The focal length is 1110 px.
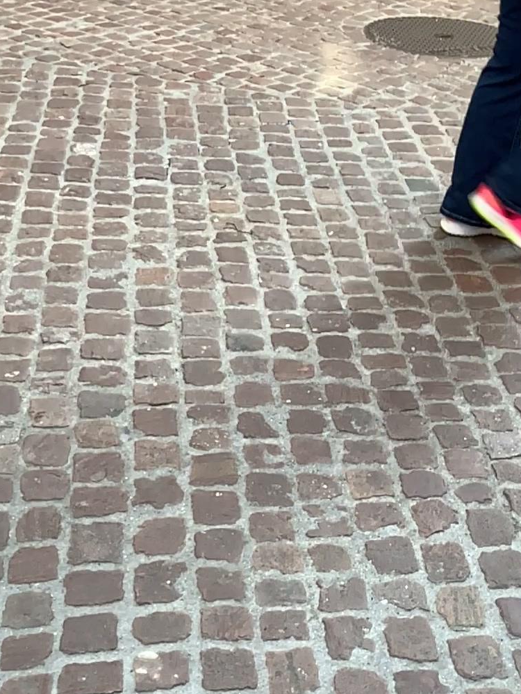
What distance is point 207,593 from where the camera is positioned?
194 cm

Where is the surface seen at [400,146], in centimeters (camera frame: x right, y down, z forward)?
(47, -67, 379)

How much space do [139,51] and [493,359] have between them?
8.17ft

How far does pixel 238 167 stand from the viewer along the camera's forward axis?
354 centimetres

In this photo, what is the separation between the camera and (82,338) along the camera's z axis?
8.58ft

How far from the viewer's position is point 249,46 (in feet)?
15.5

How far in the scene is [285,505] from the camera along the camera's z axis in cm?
215

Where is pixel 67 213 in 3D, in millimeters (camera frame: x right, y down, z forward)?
(-529, -361, 3165)

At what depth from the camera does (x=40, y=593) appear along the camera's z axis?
194 cm

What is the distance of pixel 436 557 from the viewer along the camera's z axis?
2038 mm

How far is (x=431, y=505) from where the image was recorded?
2.16 metres

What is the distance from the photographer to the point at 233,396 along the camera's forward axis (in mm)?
2453

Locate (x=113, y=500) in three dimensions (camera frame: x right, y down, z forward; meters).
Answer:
(-0.28, 0.30, 2.15)
